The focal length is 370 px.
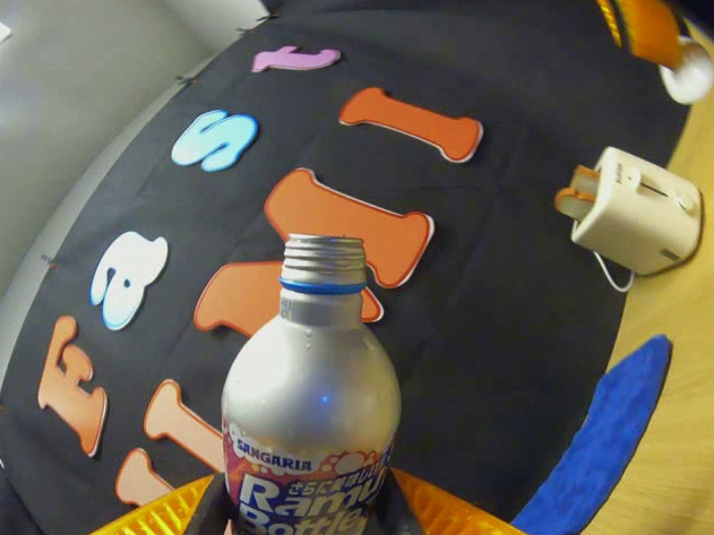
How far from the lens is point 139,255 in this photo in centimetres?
63.6

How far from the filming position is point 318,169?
2.250ft

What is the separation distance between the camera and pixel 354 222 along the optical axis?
23.96 inches

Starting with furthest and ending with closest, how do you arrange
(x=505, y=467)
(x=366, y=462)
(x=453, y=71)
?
(x=453, y=71) → (x=505, y=467) → (x=366, y=462)

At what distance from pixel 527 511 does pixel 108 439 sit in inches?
26.99

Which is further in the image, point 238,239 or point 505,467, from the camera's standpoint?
point 238,239

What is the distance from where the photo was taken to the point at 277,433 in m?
0.09

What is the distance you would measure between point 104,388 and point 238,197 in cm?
48.8

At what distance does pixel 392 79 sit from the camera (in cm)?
71.8

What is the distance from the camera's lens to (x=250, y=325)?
1.744ft

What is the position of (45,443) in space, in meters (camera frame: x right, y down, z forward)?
(-0.640, 0.397, 0.454)

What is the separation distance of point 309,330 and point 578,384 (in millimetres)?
546

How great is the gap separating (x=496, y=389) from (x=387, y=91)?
698 millimetres

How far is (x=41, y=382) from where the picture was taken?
0.52 meters

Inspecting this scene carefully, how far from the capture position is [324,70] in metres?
0.79

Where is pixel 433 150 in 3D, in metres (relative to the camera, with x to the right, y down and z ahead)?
(0.157, -0.262, 0.672)

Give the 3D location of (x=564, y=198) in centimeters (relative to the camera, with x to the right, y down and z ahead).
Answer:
(32.0, -13.1, 48.3)

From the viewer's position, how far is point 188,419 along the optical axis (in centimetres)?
45.9

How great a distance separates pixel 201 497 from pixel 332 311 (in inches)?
3.67

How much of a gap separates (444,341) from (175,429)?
0.44 meters

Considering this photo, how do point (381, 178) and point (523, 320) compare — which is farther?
point (381, 178)

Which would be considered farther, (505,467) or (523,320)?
(523,320)

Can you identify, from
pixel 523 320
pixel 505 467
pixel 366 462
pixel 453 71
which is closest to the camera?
pixel 366 462
